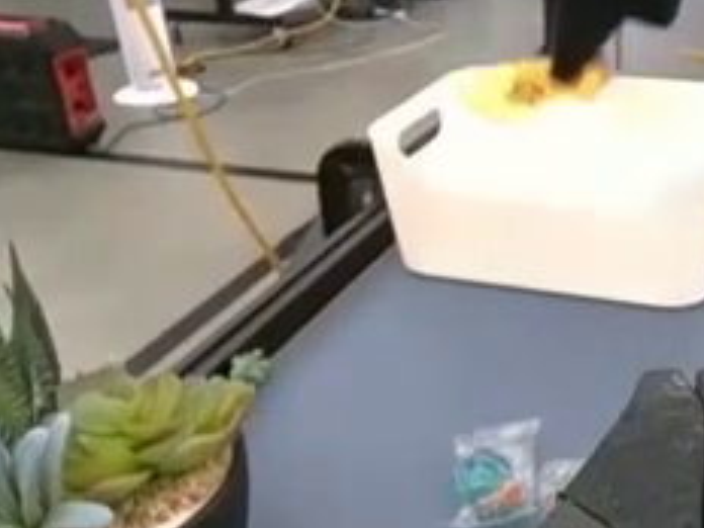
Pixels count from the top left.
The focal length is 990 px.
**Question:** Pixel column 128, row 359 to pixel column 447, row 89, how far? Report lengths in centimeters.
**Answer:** Approximately 169.3 centimeters.

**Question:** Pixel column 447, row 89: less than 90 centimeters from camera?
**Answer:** Yep.

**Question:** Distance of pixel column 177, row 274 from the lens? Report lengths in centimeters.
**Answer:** Pixel column 177, row 274 sits about 252.3 centimeters away.

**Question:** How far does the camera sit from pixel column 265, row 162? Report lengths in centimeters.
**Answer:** About 311.9 centimeters.

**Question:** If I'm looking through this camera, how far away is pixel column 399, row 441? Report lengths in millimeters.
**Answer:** About 422 millimeters.

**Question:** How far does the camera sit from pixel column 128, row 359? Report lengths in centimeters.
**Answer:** 219.6 centimeters, roughly.

